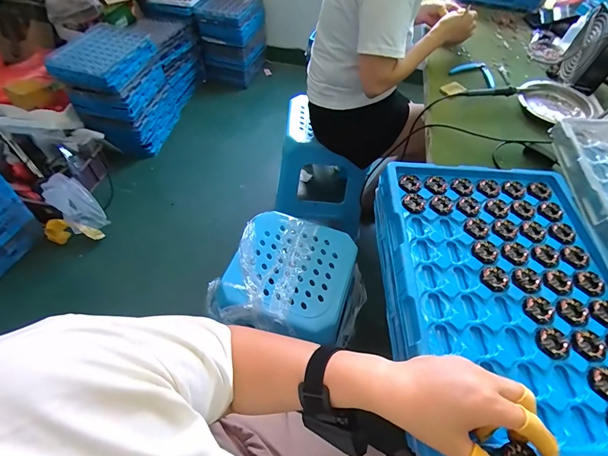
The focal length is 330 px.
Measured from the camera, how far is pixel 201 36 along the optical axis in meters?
1.832

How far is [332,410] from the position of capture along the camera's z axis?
316 millimetres

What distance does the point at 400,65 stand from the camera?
752 mm

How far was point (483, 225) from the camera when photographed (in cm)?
44.4

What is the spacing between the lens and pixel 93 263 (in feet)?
4.561

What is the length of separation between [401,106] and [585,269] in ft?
2.735

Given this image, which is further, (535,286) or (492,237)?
(492,237)

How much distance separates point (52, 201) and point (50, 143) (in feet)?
1.044

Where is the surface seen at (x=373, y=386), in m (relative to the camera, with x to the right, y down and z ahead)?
(0.062, 0.141, 0.290)

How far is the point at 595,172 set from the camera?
0.472 m

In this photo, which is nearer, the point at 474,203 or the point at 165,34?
the point at 474,203

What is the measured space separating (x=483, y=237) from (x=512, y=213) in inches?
2.86

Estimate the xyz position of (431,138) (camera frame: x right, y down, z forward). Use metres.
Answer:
(0.257, -0.181, 0.653)

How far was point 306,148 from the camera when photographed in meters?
1.147

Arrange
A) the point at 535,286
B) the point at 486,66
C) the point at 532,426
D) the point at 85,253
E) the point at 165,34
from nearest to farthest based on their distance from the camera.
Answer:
the point at 532,426 < the point at 535,286 < the point at 486,66 < the point at 85,253 < the point at 165,34

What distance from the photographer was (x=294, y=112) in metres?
1.156

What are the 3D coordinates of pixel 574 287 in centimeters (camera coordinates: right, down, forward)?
(32.8, 7.3, 39.4)

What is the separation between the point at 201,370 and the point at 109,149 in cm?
166.5

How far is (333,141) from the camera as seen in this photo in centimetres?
115.1

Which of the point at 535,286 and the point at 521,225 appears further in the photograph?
the point at 521,225

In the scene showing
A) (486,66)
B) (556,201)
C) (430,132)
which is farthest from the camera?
(486,66)

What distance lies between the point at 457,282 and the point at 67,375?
38.5 centimetres

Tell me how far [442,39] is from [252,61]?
1524mm
